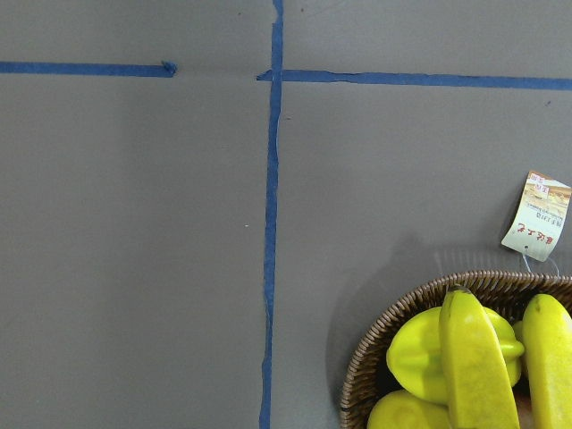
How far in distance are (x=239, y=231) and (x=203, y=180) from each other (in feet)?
0.18

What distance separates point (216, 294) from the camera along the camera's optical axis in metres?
0.36

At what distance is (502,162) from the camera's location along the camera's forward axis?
366 millimetres

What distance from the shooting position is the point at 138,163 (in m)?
0.36

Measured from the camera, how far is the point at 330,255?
365 mm

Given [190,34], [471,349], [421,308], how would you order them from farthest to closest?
[190,34], [421,308], [471,349]

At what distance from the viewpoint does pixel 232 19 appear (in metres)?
0.36

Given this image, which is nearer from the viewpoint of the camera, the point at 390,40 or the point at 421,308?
the point at 421,308

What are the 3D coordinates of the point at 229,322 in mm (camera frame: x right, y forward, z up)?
(-51, 365, -96)

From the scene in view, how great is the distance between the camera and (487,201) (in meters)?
0.37

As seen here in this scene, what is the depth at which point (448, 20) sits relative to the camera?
0.36 metres

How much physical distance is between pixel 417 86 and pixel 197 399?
1.110ft

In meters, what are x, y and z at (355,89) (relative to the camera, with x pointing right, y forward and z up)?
(0.060, 0.363, 0.108)

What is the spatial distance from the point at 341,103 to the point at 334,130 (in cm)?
2.4

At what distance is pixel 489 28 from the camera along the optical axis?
14.33 inches

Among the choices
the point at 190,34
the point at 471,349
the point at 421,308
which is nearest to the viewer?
the point at 471,349

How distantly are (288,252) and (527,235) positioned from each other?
0.683ft

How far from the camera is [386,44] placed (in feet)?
1.19

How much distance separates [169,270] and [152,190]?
71 mm

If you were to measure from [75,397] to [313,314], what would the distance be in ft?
0.73

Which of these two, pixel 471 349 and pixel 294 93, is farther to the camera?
pixel 294 93

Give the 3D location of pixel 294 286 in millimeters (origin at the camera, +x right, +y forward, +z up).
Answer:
(6, 365, -65)
